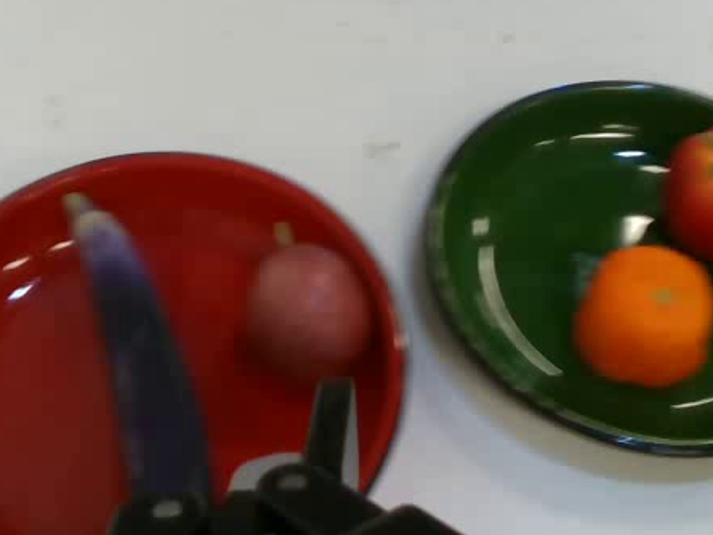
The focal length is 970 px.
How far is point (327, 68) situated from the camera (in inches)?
22.91

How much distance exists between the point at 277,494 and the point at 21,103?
0.499 metres

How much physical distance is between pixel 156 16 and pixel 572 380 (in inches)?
13.42

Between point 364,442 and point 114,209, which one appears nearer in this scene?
point 364,442

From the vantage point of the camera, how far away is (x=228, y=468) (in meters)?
0.455

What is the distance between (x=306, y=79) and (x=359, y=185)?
3.31 inches

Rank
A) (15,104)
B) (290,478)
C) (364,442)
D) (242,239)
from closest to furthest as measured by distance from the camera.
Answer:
(290,478)
(364,442)
(242,239)
(15,104)

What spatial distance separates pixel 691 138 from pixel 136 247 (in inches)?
11.57

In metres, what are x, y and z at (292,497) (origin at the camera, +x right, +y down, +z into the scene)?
(-0.008, 0.030, 0.126)

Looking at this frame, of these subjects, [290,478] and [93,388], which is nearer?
[290,478]

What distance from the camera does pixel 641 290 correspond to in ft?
1.458

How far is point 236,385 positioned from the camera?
18.70 inches

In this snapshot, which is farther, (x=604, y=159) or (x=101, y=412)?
(x=604, y=159)

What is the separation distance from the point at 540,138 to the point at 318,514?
435mm

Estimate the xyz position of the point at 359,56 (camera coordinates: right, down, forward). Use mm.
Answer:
(2, -129, 587)

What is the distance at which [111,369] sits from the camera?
17.91 inches

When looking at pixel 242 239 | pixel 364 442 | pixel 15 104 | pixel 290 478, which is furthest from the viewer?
pixel 15 104

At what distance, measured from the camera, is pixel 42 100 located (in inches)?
22.58

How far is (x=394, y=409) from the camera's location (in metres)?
0.437

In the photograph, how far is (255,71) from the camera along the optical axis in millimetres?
583

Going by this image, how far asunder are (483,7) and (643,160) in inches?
5.91

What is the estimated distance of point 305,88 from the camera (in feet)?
1.884

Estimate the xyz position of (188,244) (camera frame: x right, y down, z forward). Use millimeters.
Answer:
(-88, -12, 512)
